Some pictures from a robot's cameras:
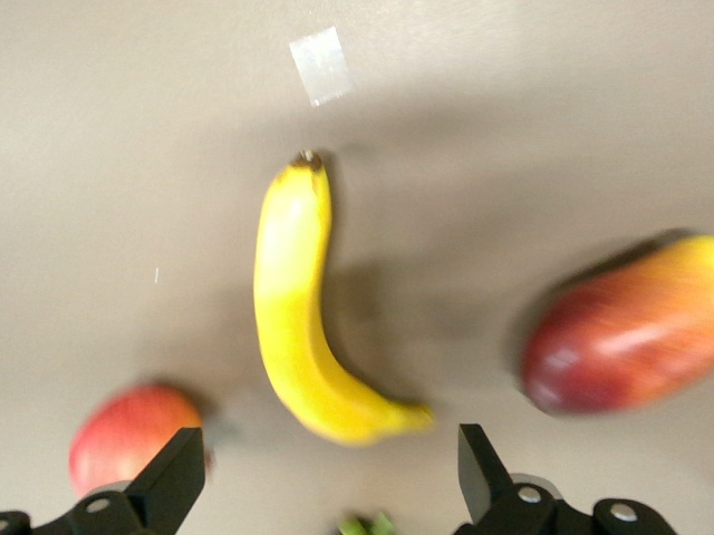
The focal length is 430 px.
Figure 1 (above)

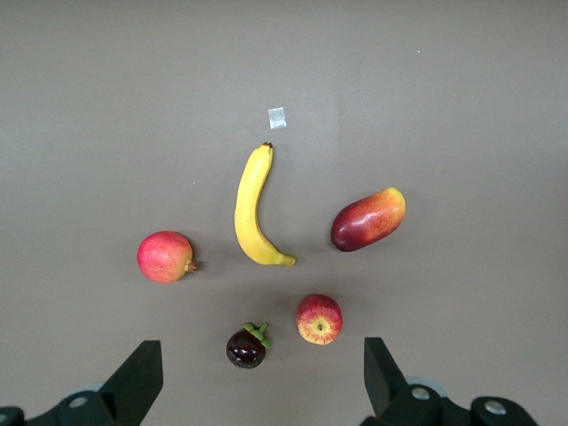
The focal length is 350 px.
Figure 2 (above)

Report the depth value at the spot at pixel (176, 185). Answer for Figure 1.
23.9 cm

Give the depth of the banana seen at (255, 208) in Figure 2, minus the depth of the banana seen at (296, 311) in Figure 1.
28.6 cm

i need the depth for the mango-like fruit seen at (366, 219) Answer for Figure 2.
47.7 cm

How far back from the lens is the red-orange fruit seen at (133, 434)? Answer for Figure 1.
26.6 cm

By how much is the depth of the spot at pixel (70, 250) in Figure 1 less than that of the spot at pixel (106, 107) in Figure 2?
26.1 cm

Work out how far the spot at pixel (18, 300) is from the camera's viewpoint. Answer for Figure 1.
28.5 cm

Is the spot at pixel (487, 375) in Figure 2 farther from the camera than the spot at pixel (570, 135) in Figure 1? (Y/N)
Y

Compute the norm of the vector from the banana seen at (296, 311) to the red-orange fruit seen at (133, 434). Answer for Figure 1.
14.1 cm

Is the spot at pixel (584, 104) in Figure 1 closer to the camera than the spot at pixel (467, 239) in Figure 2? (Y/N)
Y

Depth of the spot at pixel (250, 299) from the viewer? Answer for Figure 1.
26.7 cm

